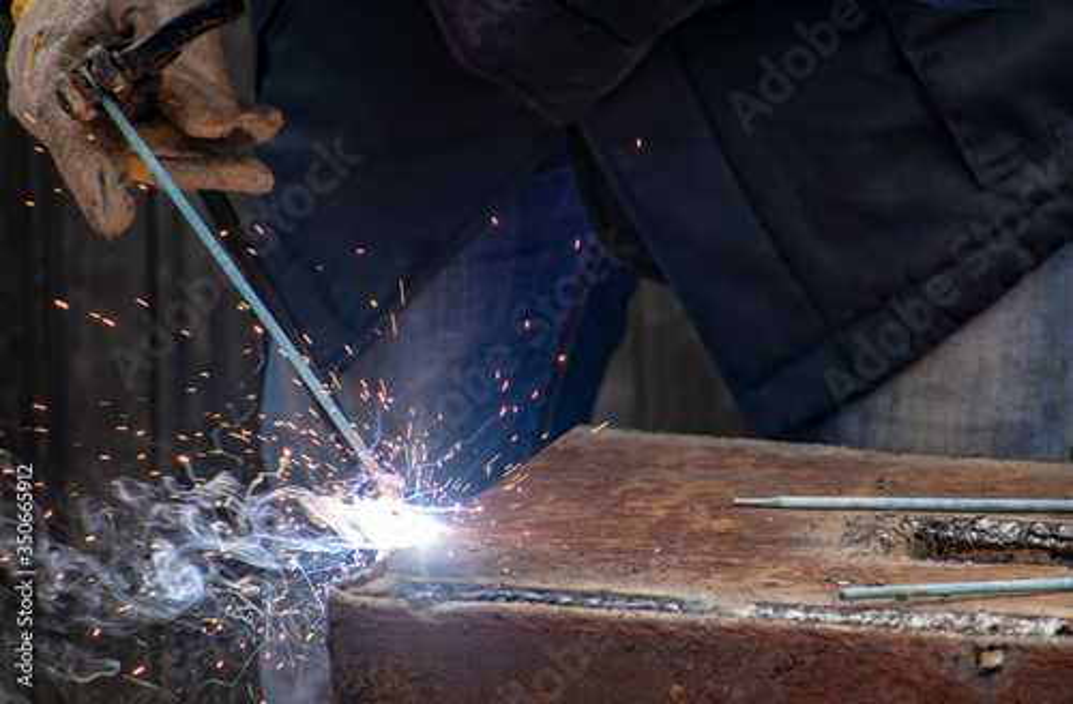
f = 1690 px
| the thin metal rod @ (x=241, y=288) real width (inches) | 0.2 |
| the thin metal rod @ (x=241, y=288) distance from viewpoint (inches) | 38.9 |
